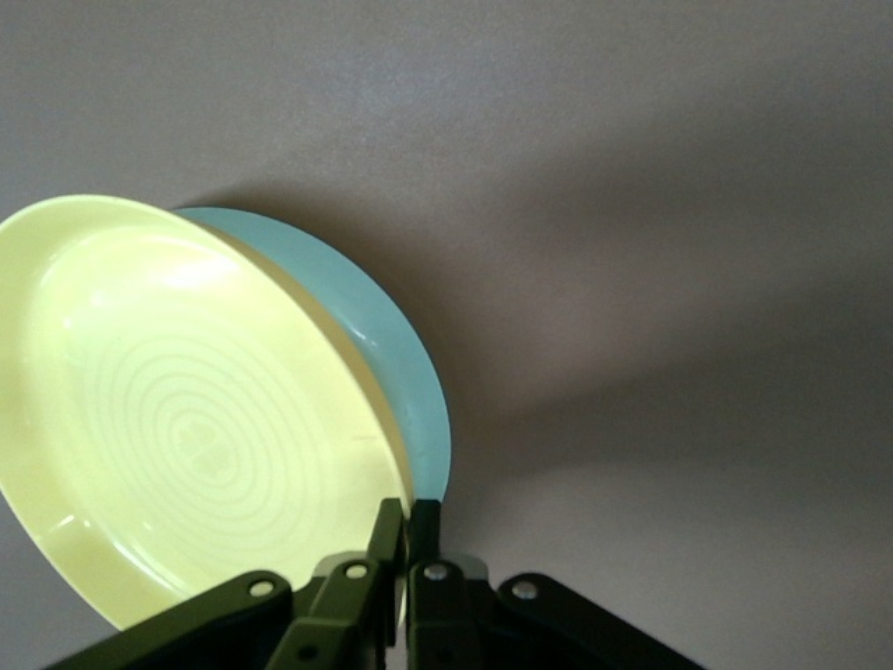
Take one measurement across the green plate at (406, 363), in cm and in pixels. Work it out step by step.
Physical span ~ 11.9 cm
Opposite edges: (248, 212), (451, 456)
Span in pixels = sqrt((451 - 248)**2 + (456 - 212)**2) = 317 px
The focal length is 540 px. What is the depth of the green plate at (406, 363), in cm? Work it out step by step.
Depth = focal length * physical span / span in pixels = 540 * 11.9 / 317 = 20.3 cm
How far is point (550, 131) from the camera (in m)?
0.17
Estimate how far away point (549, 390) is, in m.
0.20
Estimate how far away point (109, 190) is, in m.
0.21
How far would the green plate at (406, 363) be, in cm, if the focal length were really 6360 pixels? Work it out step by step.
Depth = focal length * physical span / span in pixels = 6360 * 11.9 / 317 = 238.8 cm
